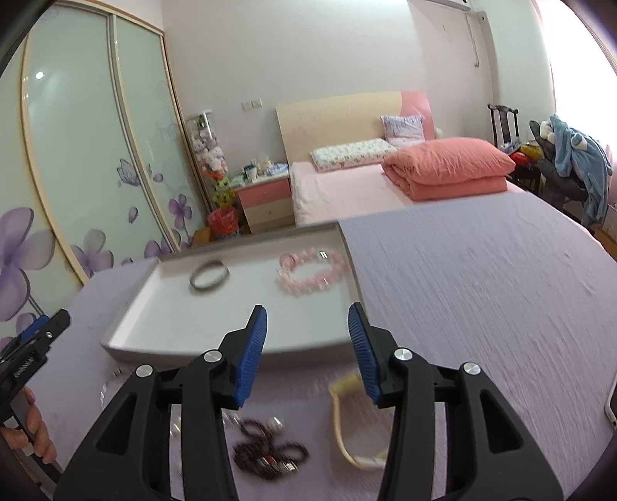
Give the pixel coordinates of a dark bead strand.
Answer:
(266, 449)

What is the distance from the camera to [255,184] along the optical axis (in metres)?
1.871

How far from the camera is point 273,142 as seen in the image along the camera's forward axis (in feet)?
6.681

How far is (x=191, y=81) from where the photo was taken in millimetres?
1608

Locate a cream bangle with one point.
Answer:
(349,420)

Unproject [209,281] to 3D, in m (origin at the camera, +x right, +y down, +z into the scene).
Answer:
(-0.148, 0.046, 0.335)

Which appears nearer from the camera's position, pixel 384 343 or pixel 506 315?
pixel 384 343

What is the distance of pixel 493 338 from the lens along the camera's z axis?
16.6 centimetres

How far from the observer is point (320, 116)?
1881mm

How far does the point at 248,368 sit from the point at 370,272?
0.233 meters

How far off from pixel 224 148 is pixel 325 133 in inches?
37.54

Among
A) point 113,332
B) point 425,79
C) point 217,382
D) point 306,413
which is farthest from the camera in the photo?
point 425,79

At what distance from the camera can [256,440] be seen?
0.139 meters

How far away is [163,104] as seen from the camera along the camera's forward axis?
1.471 m

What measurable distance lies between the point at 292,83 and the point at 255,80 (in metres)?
0.341

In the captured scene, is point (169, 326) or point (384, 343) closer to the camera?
point (384, 343)

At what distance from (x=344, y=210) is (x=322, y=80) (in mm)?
1475

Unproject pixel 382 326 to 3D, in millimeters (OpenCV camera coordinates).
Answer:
(73, 75, 219)

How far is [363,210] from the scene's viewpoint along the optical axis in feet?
3.657
